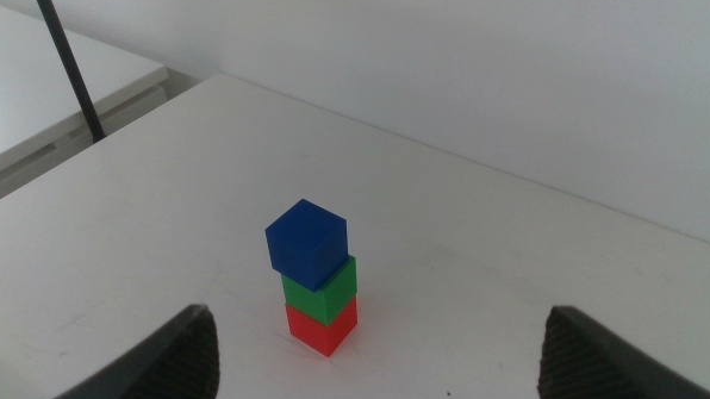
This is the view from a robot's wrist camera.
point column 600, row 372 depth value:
94 mm.
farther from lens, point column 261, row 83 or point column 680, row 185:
Point column 261, row 83.
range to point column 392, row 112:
800 mm.
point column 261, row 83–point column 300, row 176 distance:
286 mm.
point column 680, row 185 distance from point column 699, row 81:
129 mm.
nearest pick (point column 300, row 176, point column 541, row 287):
Point column 541, row 287.
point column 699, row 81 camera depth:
545 mm.
